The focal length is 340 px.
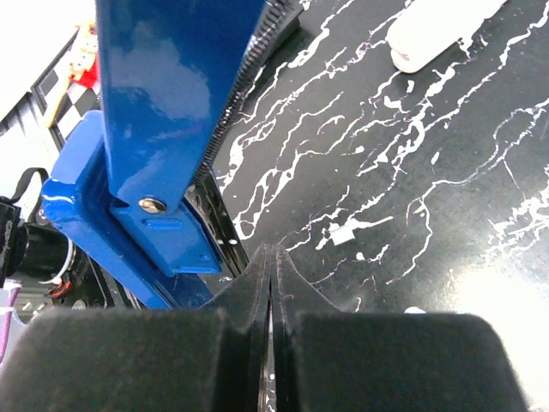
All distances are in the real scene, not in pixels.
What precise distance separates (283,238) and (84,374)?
26.4 centimetres

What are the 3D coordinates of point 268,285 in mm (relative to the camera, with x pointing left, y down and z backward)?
(2, 22, -99)

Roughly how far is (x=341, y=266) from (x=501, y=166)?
13.5 cm

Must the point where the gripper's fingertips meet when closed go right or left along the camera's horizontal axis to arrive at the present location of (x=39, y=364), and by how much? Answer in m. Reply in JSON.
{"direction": "left", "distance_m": 0.020}

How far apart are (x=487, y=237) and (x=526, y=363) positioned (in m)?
0.08

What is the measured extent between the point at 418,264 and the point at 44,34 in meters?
0.59

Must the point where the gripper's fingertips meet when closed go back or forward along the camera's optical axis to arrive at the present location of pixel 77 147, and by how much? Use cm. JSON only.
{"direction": "back", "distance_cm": 5.0}

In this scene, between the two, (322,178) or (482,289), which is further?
(322,178)

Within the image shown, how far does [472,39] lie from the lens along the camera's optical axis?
27.1cm

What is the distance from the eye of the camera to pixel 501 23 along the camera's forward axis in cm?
26.6

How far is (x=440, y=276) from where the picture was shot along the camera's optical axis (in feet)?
0.77

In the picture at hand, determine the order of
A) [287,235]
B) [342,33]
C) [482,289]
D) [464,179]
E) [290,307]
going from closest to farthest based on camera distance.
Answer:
[290,307] → [482,289] → [464,179] → [287,235] → [342,33]

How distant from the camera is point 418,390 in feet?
0.10

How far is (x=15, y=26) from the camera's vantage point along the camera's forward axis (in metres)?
0.47

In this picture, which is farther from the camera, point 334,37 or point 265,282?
point 334,37

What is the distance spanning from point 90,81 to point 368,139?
0.37 metres

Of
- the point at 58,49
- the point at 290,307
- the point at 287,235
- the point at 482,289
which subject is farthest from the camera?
the point at 58,49

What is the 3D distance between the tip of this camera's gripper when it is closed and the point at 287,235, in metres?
0.14

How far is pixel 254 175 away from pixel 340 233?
0.10m

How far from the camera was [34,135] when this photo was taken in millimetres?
503

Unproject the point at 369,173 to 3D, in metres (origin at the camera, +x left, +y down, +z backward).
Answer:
(-0.077, -0.029, -0.276)

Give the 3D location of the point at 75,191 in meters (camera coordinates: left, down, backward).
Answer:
(0.056, -0.005, -0.094)

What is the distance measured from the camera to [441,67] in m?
0.28

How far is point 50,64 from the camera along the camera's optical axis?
1.683 feet

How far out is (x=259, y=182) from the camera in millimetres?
318

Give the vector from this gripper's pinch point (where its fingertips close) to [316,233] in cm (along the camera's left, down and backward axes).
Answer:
(-3.6, 0.1, -13.2)

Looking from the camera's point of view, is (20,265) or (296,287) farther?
(20,265)
